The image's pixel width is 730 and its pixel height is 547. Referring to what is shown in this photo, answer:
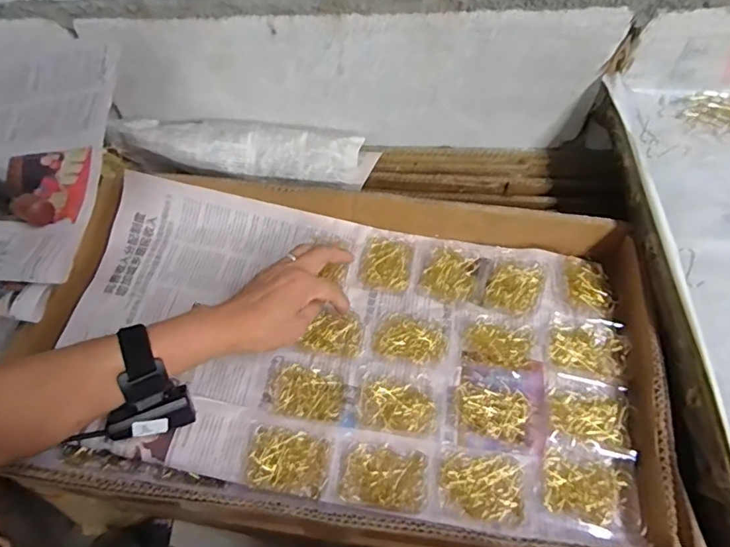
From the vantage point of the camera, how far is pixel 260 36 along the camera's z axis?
0.560 meters

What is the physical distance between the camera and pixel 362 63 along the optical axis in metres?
0.589

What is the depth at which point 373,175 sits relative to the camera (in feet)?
2.189

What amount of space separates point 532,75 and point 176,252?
450mm

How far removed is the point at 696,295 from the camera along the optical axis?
476 millimetres

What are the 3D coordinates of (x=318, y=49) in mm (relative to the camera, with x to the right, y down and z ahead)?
(-53, -251, 571)

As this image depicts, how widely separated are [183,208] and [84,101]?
5.99 inches

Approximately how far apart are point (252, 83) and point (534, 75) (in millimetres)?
330

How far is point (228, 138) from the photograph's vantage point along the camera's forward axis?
0.616m

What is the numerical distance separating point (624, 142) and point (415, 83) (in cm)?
23.8

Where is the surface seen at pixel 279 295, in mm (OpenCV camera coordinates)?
(-75, 19, 438)

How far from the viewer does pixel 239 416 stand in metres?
0.458

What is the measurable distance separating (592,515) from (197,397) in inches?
13.66

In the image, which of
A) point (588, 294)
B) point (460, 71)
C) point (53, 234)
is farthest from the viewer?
point (460, 71)

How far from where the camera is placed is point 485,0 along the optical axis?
0.525 meters

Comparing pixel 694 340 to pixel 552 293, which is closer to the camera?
pixel 694 340

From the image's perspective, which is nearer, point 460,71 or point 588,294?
point 588,294

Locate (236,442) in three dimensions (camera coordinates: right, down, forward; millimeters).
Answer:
(-116, 150, 444)

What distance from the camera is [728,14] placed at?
0.539m

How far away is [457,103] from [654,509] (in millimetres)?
460

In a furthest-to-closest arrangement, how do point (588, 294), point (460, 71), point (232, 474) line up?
point (460, 71)
point (588, 294)
point (232, 474)

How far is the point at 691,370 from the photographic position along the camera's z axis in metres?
0.451
